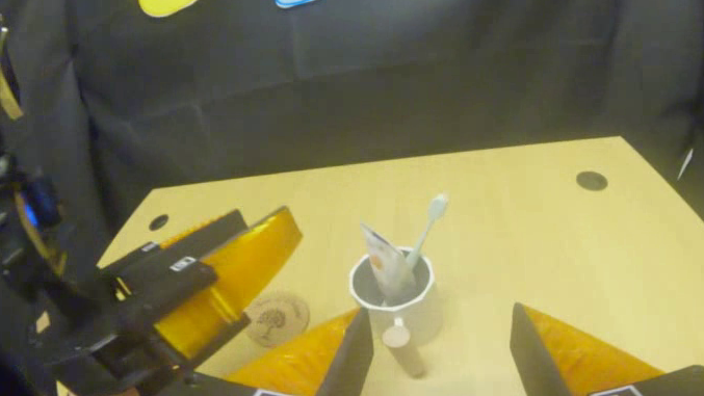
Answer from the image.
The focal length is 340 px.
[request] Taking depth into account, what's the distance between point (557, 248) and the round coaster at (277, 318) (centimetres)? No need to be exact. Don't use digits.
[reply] Thirty-seven centimetres.
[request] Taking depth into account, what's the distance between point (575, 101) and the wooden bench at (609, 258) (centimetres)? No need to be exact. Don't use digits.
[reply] Forty-one centimetres.
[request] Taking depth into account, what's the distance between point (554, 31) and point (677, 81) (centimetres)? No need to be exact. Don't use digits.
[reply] Thirty-four centimetres.
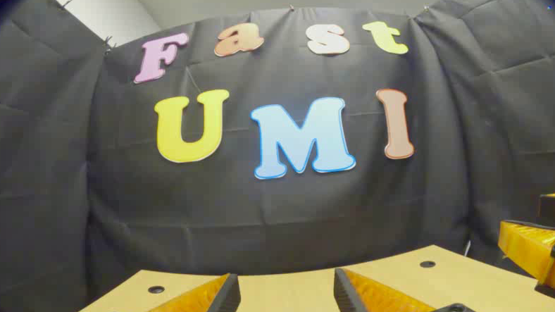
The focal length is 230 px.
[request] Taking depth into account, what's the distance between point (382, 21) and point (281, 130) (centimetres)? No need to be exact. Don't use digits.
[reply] Seventy-one centimetres.
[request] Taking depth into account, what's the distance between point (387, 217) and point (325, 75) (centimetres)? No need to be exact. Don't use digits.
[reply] Fifty-four centimetres.
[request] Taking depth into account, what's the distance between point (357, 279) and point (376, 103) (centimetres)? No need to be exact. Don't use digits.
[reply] Sixty-eight centimetres.
